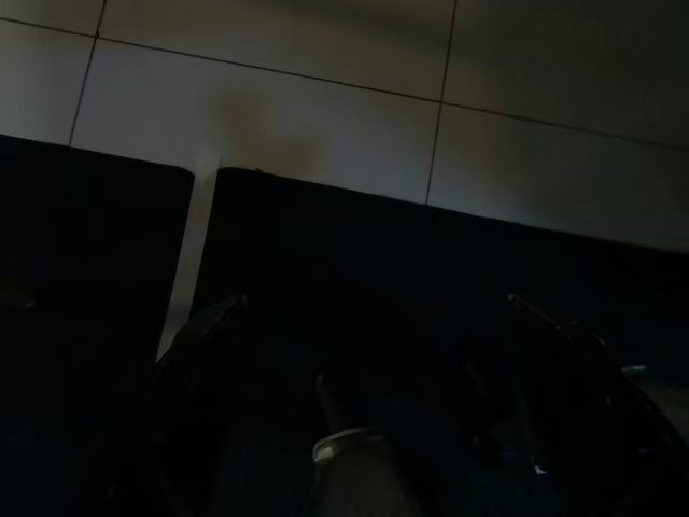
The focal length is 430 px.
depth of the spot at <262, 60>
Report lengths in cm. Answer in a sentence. The distance from the camera to the spot at <262, 60> is 64.1 cm.
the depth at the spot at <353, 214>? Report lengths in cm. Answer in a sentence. Along the camera's viewing axis, the spot at <353, 214> is 62.5 cm out.
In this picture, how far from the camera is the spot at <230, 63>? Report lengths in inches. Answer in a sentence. The distance from the camera to the spot at <230, 63> is 25.0 in.
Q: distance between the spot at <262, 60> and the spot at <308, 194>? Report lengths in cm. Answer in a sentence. Going straight from the spot at <262, 60> to the spot at <308, 194> covers 21.6 cm.
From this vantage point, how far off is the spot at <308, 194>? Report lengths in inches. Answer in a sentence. The spot at <308, 194> appears at a camera distance of 24.4 in.
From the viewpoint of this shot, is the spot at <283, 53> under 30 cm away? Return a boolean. False
